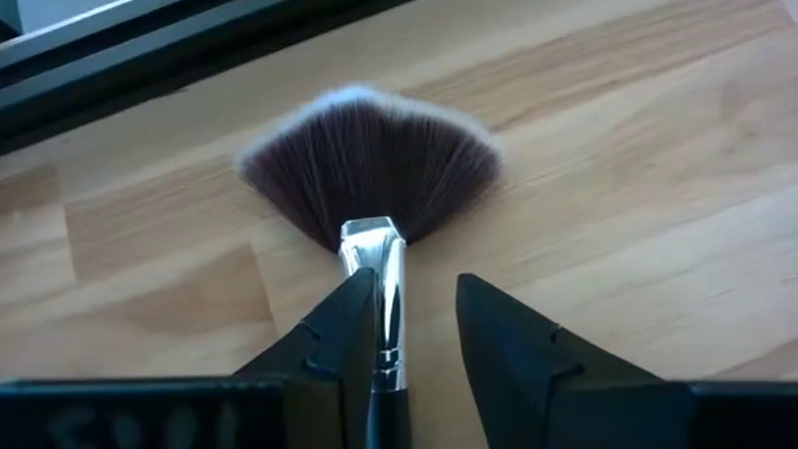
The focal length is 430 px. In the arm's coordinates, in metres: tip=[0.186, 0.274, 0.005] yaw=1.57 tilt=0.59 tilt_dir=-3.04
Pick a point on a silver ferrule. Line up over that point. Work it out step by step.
Silver ferrule: at (379, 257)
Where the gripper would land: (419, 290)
Gap right in the picture ≈ -0.009 m
Gap up in the picture ≈ 0.008 m
Picture right, in the arm's axes = (cos(yaw), sin(yaw)) = (cos(1.57), sin(1.57)) = (0.001, 1.000)
Picture up, in the arm's axes = (-sin(yaw), cos(yaw)) = (-1.000, 0.001)
Move = gap right × picture right + gap up × picture up = -0.009 × (0.001, 1.000) + 0.008 × (-1.000, 0.001) = (-0.008, -0.009) m
Goal = tip + move = (0.186, 0.274) + (-0.008, -0.009) = (0.178, 0.265) m
Length of the move = √((-0.008)² + (-0.009)²) = 0.012 m
Lined up before the move (within 0.02 m)? 0.012 < 0.02, so yes
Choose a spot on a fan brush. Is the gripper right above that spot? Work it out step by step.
Fan brush: at (374, 173)
Where the gripper would land: (419, 290)
Gap right in the picture ≈ -0.011 m
Gap up in the picture ≈ 0.029 m
Picture right, in the arm's axes = (cos(yaw), sin(yaw)) = (cos(1.57), sin(1.57)) = (0.001, 1.000)
Picture up, in the arm's axes = (-sin(yaw), cos(yaw)) = (-1.000, 0.001)
Move = gap right × picture right + gap up × picture up = -0.011 × (0.001, 1.000) + 0.029 × (-1.000, 0.001) = (-0.029, -0.011) m
Goal = tip + move = (0.186, 0.274) + (-0.029, -0.011) = (0.157, 0.263) m
Length of the move = √((-0.029)² + (-0.011)²) = 0.031 m
Lined up (within 0.02 m)? 0.031 ≥ 0.02, so no
